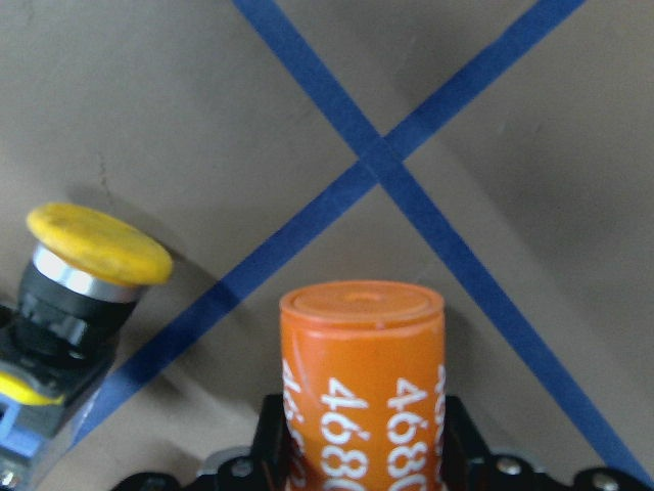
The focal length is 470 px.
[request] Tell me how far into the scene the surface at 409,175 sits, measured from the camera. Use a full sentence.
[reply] Looking through the camera, the surface at 409,175 is about 15.3 cm away.
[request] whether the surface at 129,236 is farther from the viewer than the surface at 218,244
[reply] no
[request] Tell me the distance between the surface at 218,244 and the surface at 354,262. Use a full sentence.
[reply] A straight line from the surface at 218,244 to the surface at 354,262 would be 4.4 cm long.
